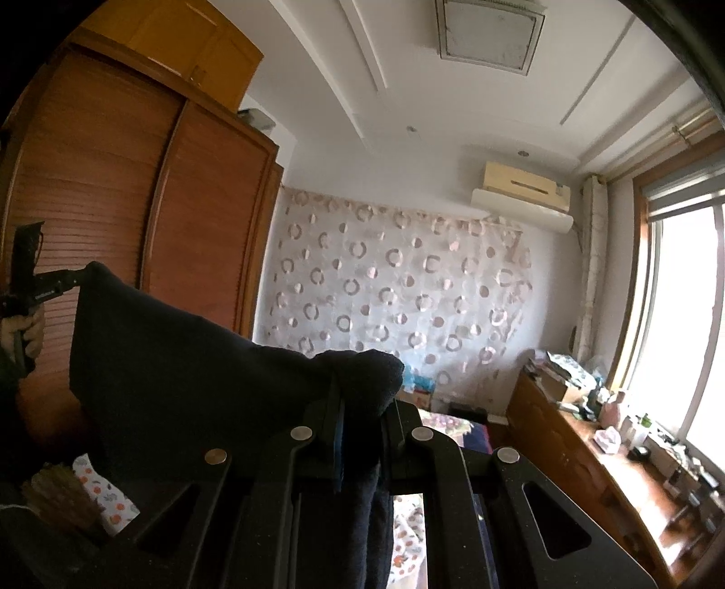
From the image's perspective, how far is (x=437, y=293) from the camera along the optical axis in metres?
2.199

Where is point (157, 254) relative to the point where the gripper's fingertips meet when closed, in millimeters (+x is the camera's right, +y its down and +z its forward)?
(-761, -258, 751)

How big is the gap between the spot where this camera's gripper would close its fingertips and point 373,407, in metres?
0.037

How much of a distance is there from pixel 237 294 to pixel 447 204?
1.696 meters

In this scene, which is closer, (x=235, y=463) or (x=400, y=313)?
(x=235, y=463)

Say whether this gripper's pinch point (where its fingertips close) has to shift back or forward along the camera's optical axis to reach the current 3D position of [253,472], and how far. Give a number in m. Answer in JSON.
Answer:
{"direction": "back", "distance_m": 0.065}

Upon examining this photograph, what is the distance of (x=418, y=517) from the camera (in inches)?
20.95

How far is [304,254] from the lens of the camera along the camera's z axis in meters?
2.404

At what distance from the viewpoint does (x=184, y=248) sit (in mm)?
1016

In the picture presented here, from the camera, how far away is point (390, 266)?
225.8 centimetres

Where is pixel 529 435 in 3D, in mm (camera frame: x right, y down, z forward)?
(1160, 833, 1585)

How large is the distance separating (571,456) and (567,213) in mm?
1789

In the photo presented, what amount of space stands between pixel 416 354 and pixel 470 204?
4.273 ft

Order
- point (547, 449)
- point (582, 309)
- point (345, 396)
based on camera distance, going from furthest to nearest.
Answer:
point (582, 309) > point (547, 449) > point (345, 396)

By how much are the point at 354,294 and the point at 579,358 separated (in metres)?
1.865

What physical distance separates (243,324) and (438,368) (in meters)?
1.516

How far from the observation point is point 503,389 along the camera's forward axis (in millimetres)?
2117

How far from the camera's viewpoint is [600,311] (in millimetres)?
1560

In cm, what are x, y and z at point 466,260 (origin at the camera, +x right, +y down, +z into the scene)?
(84.5, -41.1, 211.8)

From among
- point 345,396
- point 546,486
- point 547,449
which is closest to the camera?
point 546,486

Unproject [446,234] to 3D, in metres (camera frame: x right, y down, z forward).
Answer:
(0.689, -0.616, 2.136)

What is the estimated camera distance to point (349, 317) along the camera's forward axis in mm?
2370

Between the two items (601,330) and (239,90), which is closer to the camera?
(239,90)

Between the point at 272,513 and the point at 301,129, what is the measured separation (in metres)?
2.760

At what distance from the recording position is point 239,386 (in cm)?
12.8

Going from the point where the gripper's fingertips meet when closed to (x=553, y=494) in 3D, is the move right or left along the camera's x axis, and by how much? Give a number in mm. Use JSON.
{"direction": "right", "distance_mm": 46}
